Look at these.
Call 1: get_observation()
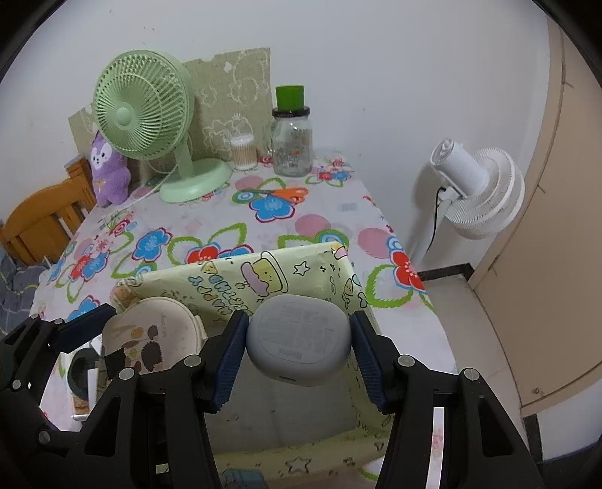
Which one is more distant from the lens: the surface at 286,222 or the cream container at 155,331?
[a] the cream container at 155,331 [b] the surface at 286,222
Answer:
b
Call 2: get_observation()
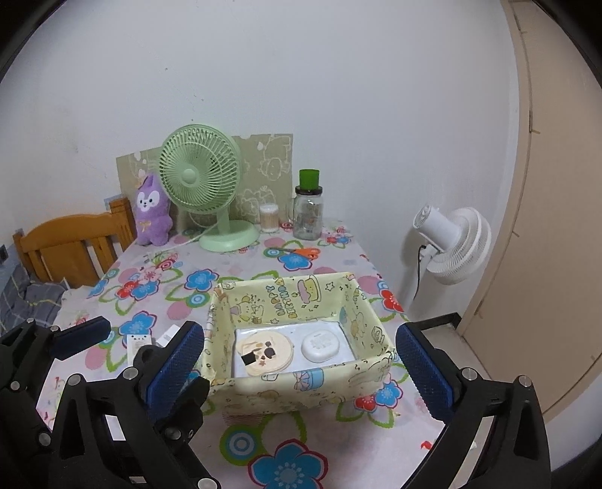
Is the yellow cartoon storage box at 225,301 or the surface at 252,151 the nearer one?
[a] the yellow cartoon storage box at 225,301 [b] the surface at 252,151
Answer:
a
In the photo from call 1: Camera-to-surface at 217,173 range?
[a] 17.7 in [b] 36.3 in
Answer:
a
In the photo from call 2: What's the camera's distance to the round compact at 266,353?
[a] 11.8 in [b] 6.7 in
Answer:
a
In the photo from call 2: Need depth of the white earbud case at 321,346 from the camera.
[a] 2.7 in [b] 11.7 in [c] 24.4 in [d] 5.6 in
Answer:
b
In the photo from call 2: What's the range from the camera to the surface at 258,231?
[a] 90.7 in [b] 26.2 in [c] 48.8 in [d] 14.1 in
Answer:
b
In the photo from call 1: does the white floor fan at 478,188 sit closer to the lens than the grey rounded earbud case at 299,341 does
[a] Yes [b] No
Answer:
b
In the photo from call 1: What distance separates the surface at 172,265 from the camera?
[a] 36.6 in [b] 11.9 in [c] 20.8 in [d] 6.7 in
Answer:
b
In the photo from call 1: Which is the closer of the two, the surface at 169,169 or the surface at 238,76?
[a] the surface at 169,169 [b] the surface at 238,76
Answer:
b
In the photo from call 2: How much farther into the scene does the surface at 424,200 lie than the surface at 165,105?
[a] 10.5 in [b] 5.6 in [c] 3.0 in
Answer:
a
